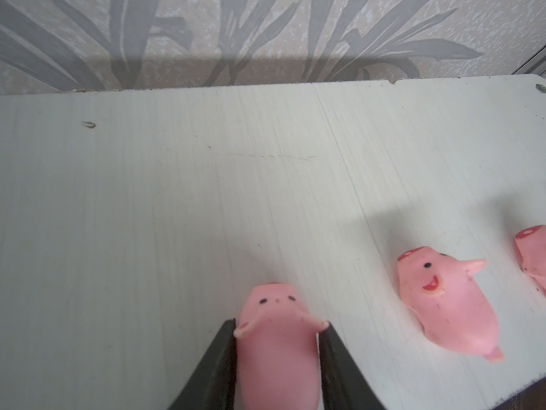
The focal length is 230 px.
**Tell me whether the surface at (x=494, y=223) is closer to the camera than the surface at (x=286, y=251). Format: JSON**
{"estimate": false}

**Tell me whether the surface at (x=523, y=113) is closer to the camera than the surface at (x=163, y=230). Format: JSON**
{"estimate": false}

**Tell me whether the surface at (x=499, y=213) is closer to the camera than the surface at (x=532, y=346). Format: JSON**
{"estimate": false}

**How far does the camera sit from the surface at (x=139, y=118), in cm? No need to be exact. Format: JSON**
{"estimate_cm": 13}

